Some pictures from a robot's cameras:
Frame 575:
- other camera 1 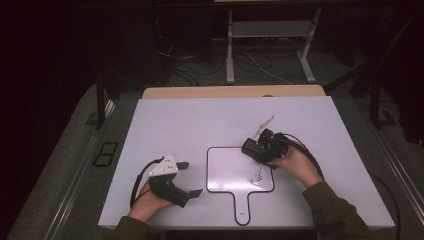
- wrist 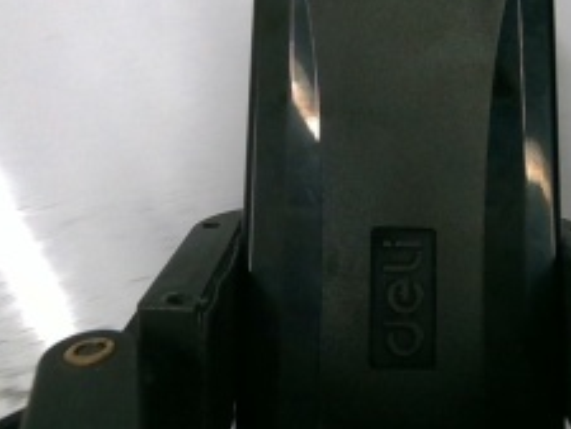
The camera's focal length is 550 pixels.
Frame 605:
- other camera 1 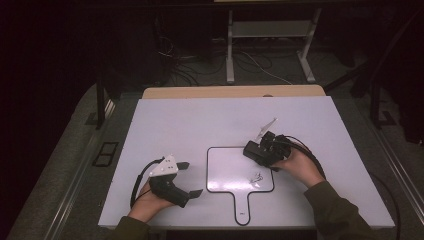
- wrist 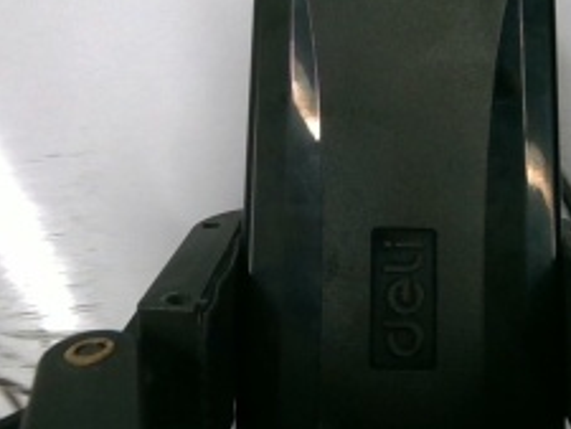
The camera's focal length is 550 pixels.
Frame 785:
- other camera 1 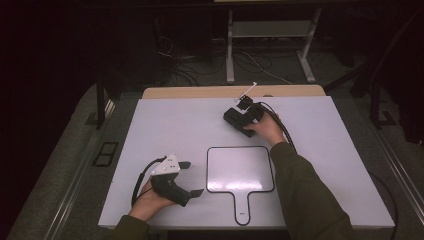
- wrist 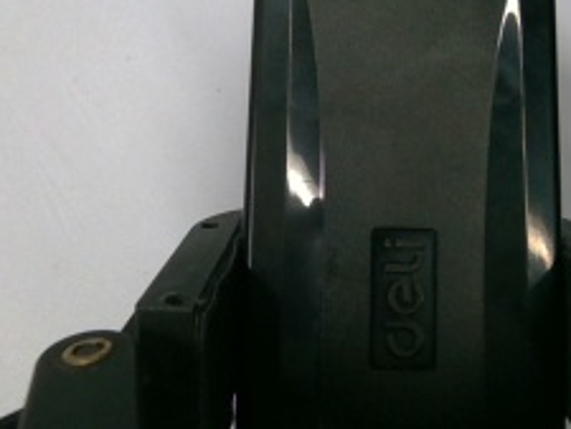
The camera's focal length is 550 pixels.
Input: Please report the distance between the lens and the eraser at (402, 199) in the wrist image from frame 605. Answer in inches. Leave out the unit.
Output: 2.9
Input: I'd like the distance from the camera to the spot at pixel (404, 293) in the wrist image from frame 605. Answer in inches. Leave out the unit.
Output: 2.8
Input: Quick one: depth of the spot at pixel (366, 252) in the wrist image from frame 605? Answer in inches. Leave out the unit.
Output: 2.9
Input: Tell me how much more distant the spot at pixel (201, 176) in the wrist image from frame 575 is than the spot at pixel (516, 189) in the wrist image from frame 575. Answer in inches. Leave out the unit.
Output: 1.7
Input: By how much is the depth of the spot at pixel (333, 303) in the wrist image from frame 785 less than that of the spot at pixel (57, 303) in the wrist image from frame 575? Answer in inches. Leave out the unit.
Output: 1.6
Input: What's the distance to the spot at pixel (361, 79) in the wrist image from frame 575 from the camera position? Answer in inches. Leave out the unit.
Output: 3.0
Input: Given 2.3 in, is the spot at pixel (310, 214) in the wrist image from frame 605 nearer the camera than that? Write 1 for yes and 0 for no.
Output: 0
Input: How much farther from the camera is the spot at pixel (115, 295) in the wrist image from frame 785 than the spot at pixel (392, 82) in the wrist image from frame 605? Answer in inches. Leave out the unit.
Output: 2.2
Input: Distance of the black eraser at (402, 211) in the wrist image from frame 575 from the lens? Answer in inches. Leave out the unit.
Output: 2.9
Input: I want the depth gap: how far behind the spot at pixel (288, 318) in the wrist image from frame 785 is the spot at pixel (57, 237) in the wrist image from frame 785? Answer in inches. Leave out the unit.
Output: 2.5
